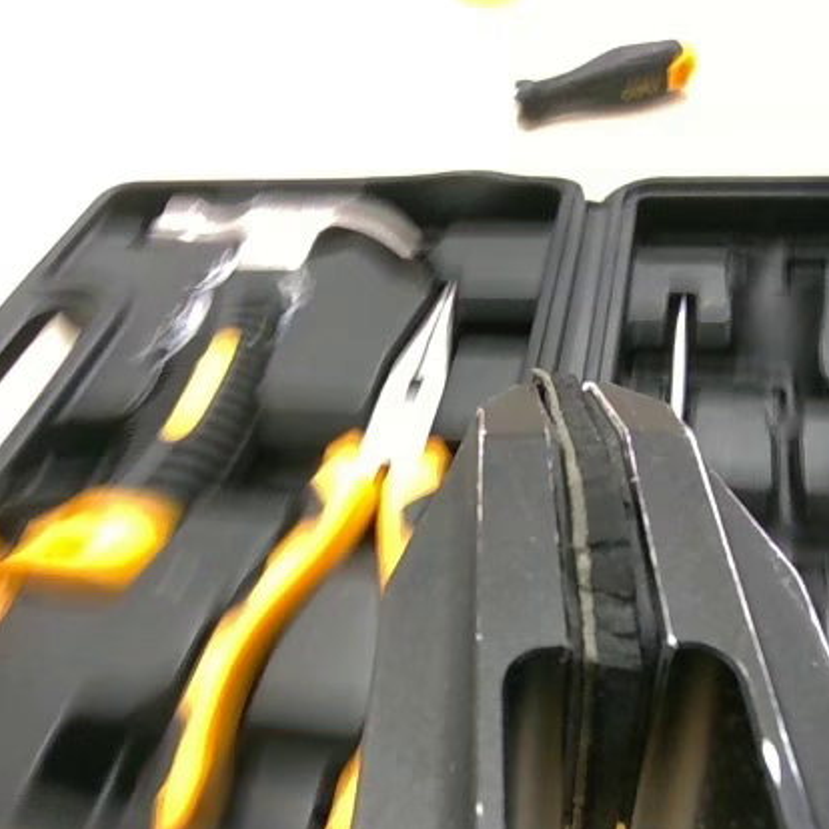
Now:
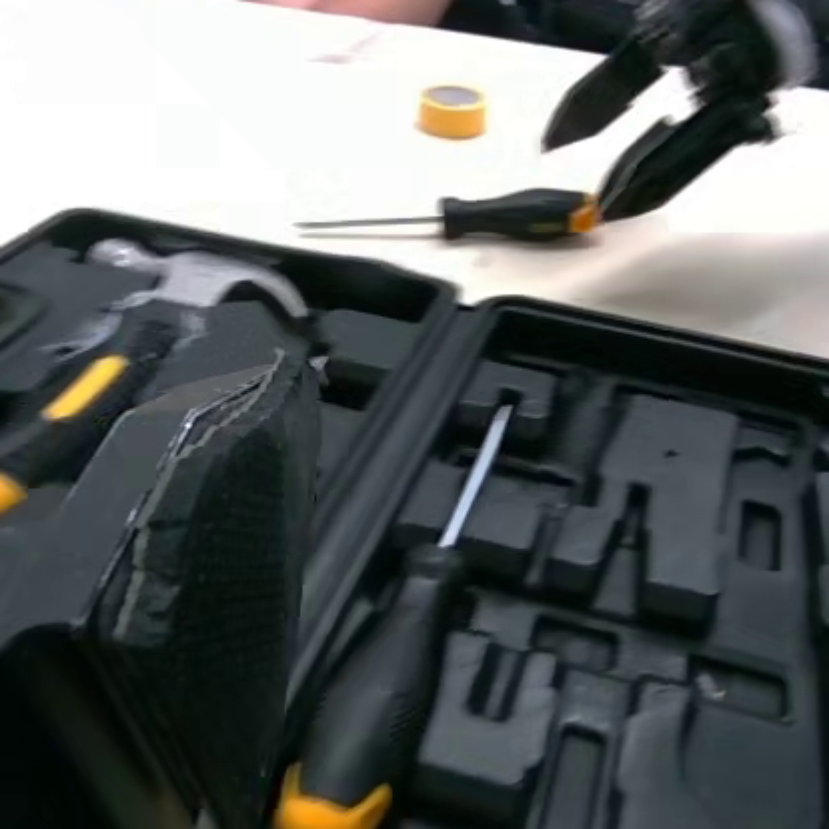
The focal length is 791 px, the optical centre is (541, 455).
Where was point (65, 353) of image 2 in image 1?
[160, 357]
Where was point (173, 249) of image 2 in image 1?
[239, 204]
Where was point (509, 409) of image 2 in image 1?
[683, 317]
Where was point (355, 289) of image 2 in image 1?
[457, 210]
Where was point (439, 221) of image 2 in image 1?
[518, 109]
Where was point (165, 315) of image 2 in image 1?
[258, 287]
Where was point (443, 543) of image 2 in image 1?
hidden
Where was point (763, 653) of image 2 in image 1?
out of view
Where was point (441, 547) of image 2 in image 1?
hidden
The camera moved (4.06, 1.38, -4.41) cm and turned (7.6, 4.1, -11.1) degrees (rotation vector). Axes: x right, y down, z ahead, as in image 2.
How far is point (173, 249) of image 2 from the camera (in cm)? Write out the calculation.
In image 1: (239, 204)
Lens distortion: small
With the camera's turn undone = (239, 204) rotated by (-7.6, -4.1, 11.1) degrees = (229, 252)
Disparity in x = 229 - 173 = 56 px
Pixels from centre = 229 - 541 = -312 px
Depth = (focal length * move right - pixels from centre * move ahead) / disparity = (791 * 4.06 - (-312) * (-4.41)) / 56 = (3211.46 - 1375.92) / 56 = 1835.54 / 56 = 32.8 cm
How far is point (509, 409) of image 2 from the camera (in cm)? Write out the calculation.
In image 1: (683, 317)
Lens distortion: small
With the camera's turn undone = (683, 317) rotated by (-7.6, -4.1, 11.1) degrees = (637, 447)
Disparity in x = 637 - 509 = 128 px
Pixels from centre = 637 - 541 = 96 px
Depth = (focal length * move right - pixels from centre * move ahead) / disparity = (791 * 4.06 - 96 * (-4.41)) / 128 = (3211.46 - (-423.36)) / 128 = 3634.82 / 128 = 28.4 cm
